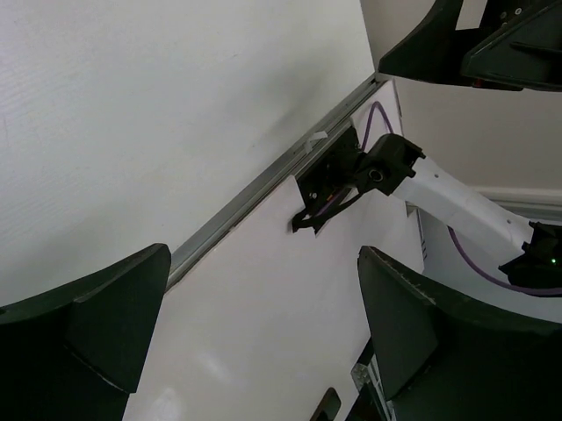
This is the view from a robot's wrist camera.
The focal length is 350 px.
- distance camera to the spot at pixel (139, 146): 361 mm.
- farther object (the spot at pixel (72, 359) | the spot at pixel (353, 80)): The spot at pixel (353, 80).
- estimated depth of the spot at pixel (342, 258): 692 mm.
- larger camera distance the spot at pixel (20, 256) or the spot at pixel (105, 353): The spot at pixel (20, 256).
